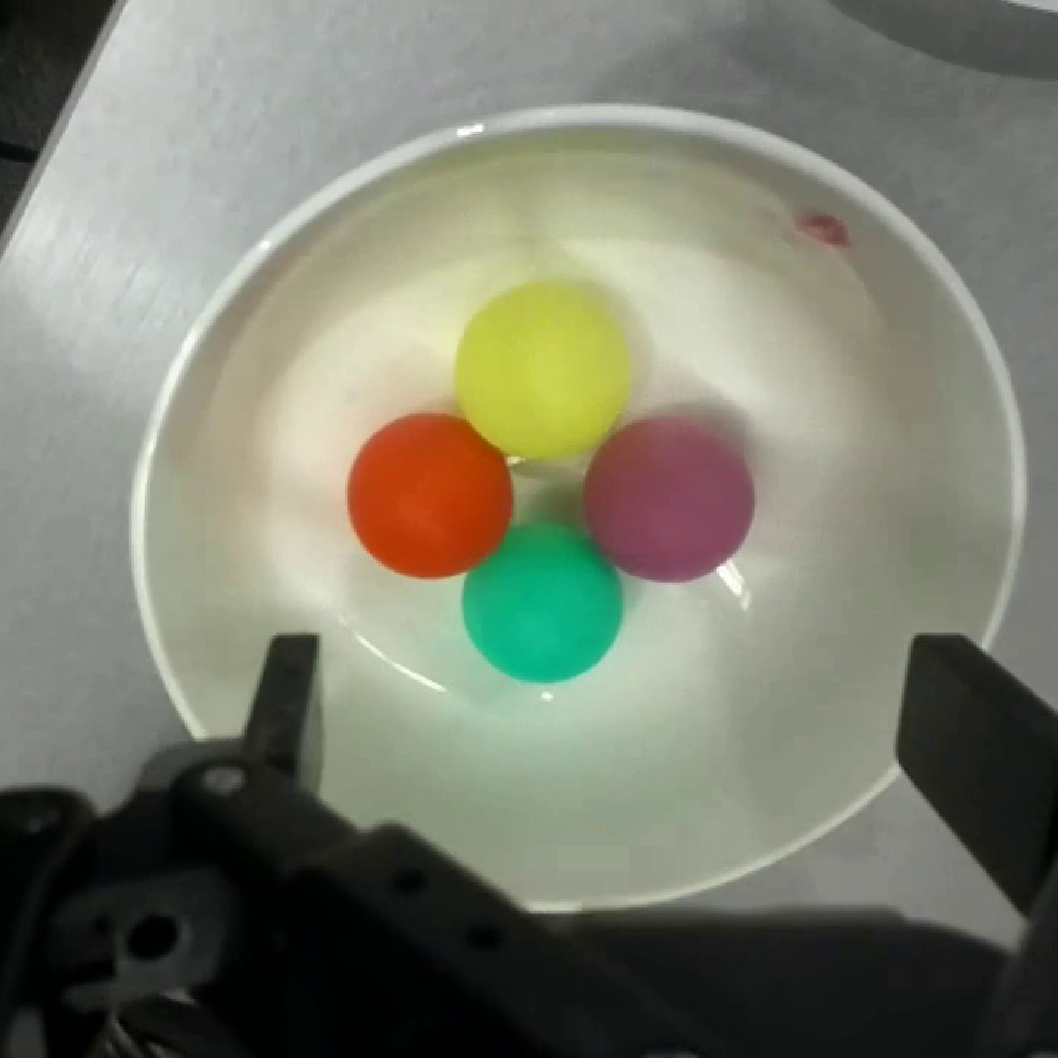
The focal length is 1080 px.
Looking at the purple ball at (667, 497), how wide is it? Use cm. Answer: 3.9
Would you mind estimating how wide the yellow ball at (542, 372) is? Use cm. Answer: 3.9
Check whether the green ball at (542, 604) measures more than 4.9 cm from side to side. Answer: No
Does the width of the orange-red ball at (431, 497) exceed 2 cm? Answer: Yes
